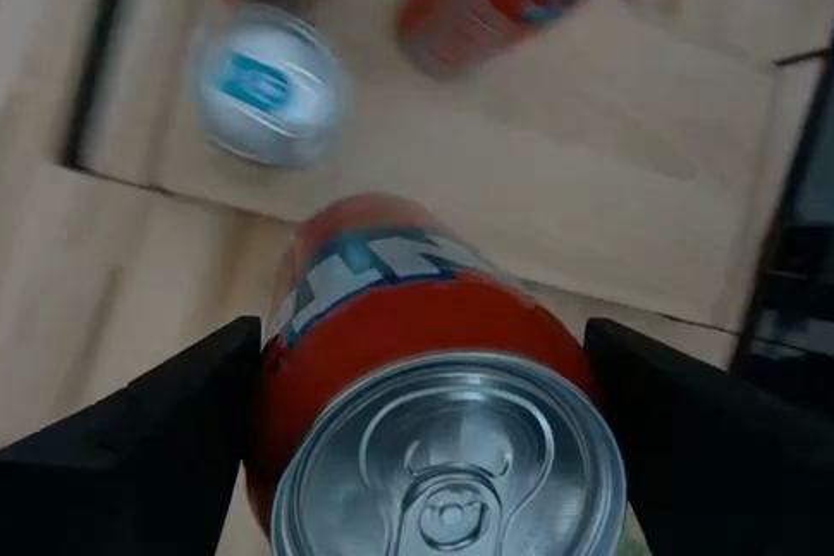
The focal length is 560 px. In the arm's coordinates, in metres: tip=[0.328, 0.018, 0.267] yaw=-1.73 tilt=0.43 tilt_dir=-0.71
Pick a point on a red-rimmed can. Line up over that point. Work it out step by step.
Red-rimmed can: at (429, 384)
Where the gripper would land: (424, 348)
Offset right in the image ≈ -0.010 m
Offset up in the image ≈ -0.001 m
Image right, in the arm's axes = (cos(yaw), sin(yaw)) = (cos(-1.73), sin(-1.73)) = (-0.159, -0.987)
Image up, in the arm's axes = (-sin(yaw), cos(yaw)) = (0.987, -0.159)
Move = offset right × image right + offset up × image up = -0.010 × (-0.159, -0.987) + (-0.001) × (0.987, -0.159) = (0.001, 0.010) m
Goal = tip + move = (0.328, 0.018) + (0.001, 0.010) = (0.329, 0.028) m
Distance to move = √(0.001² + 0.010²) = 0.010 m
Lined up to begin with (within 0.02 m)? 0.010 < 0.02, so yes
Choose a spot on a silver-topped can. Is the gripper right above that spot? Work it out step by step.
Silver-topped can: at (269, 81)
Where the gripper would land: (424, 348)
Offset right in the image ≈ -0.026 m
Offset up in the image ≈ 0.079 m
Image right, in the arm's axes = (cos(yaw), sin(yaw)) = (cos(-1.73), sin(-1.73)) = (-0.159, -0.987)
Image up, in the arm's axes = (-sin(yaw), cos(yaw)) = (0.987, -0.159)
Move = offset right × image right + offset up × image up = -0.026 × (-0.159, -0.987) + 0.079 × (0.987, -0.159) = (0.082, 0.013) m
Goal = tip + move = (0.328, 0.018) + (0.082, 0.013) = (0.410, 0.031) m
Distance to move = √(0.082² + 0.013²) = 0.083 m
Lined up (within 0.02 m)? 0.083 ≥ 0.02, so no
